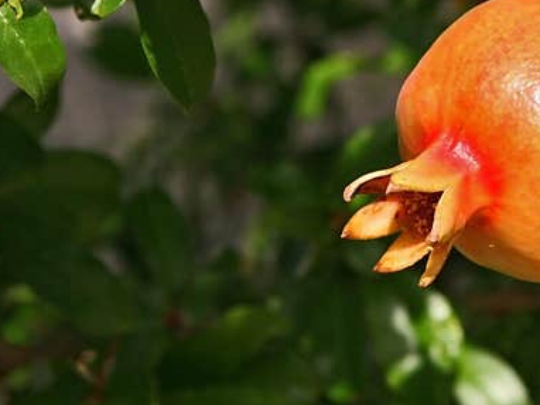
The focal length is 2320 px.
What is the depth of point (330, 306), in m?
0.892
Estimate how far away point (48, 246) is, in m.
0.803
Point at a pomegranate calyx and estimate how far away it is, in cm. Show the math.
Position in the image: (413, 212)
Edges: (349, 239), (467, 177)
Apparent size = √((467 − 349)² + (239 − 177)²) = 133 px
True size ≈ 3.2 cm
Depth = focal length × true size / apparent size = 2320 × 3.2 / 133 = 55.8 cm
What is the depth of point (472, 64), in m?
0.565
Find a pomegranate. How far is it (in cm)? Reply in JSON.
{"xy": [525, 146], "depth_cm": 55.5}
